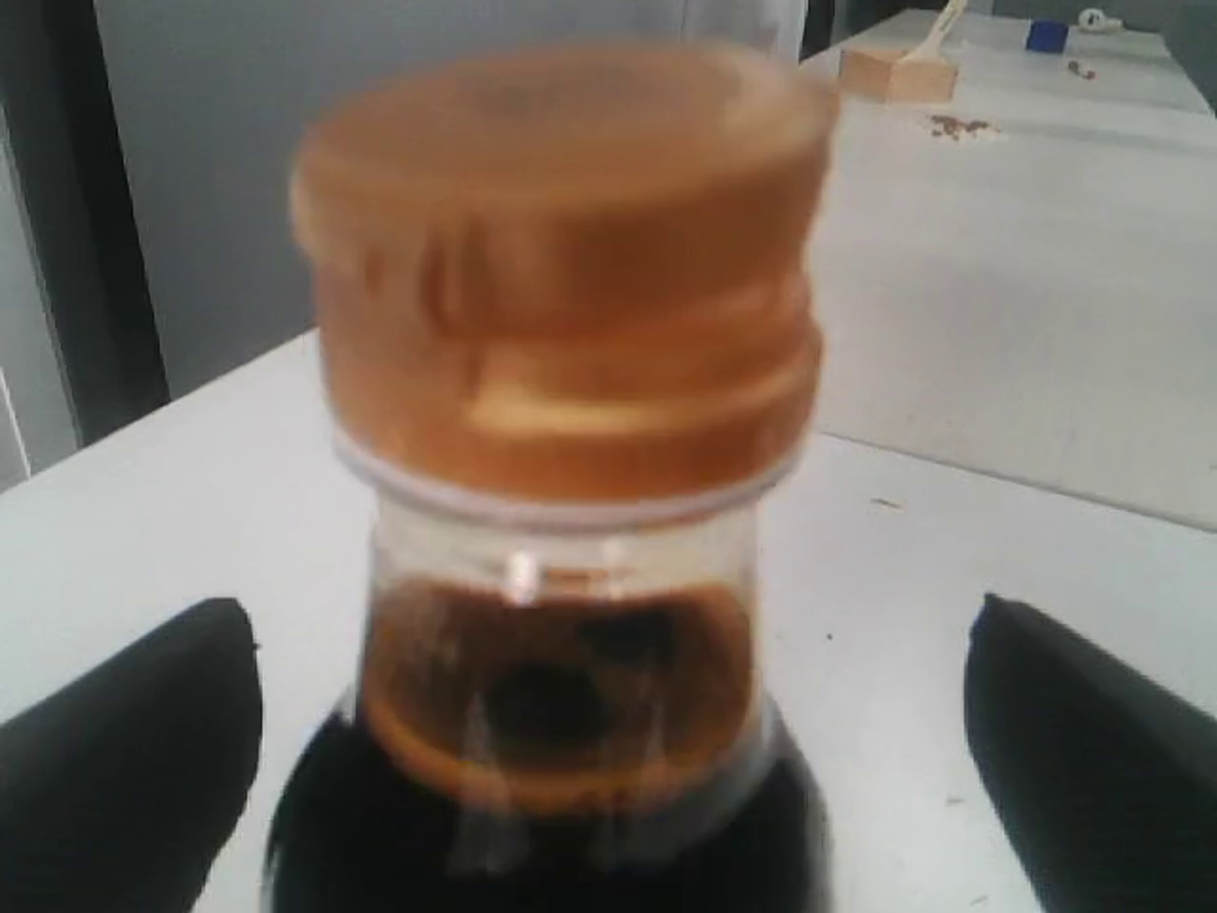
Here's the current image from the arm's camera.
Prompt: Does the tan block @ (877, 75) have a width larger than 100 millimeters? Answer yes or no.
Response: No.

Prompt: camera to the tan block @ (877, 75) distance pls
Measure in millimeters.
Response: 1322

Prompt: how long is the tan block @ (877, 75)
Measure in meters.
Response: 0.158

